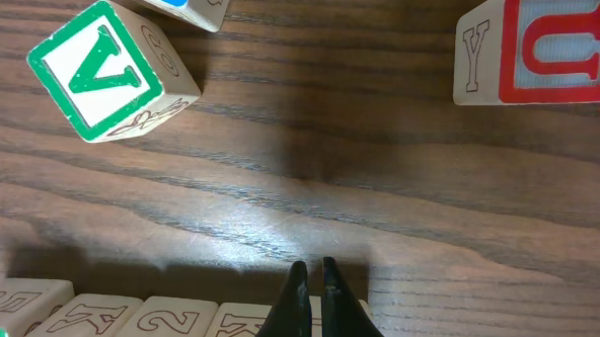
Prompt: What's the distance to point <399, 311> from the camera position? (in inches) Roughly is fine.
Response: 5 in

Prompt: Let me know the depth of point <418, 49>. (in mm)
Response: 114 mm

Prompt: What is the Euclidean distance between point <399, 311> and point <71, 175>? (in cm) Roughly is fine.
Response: 14 cm

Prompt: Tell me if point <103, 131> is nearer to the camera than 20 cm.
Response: yes

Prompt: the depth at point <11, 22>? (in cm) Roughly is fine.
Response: 12 cm

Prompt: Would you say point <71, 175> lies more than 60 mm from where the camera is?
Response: yes

